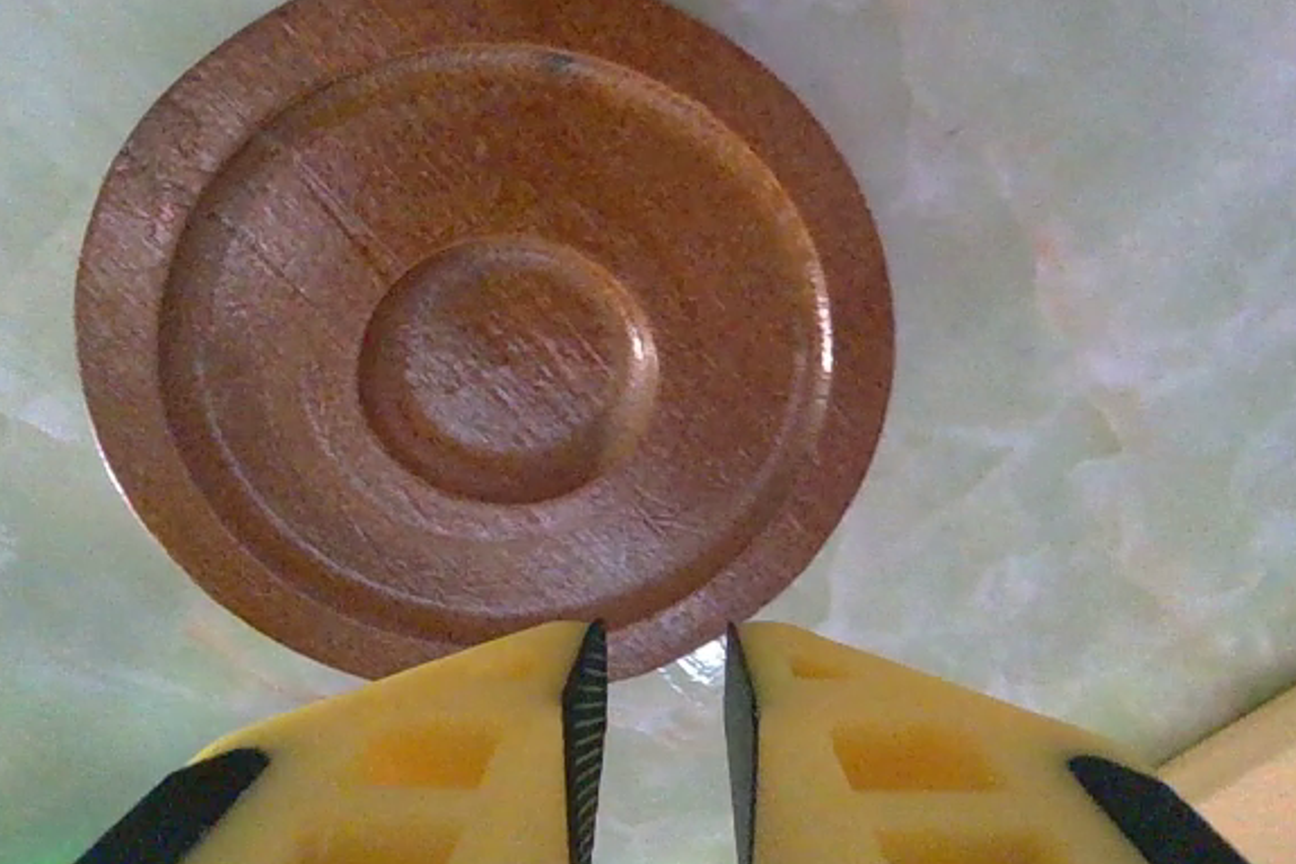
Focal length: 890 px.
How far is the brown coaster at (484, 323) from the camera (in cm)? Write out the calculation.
Physical span ≈ 10.9 cm
Edges: (77, 320), (890, 320)
Span in pixels = 890 - 77 = 813 px
Depth = focal length * physical span / span in pixels = 890 * 10.9 / 813 = 11.9 cm
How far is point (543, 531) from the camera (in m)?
0.135
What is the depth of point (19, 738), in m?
0.147
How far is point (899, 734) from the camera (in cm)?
7.0
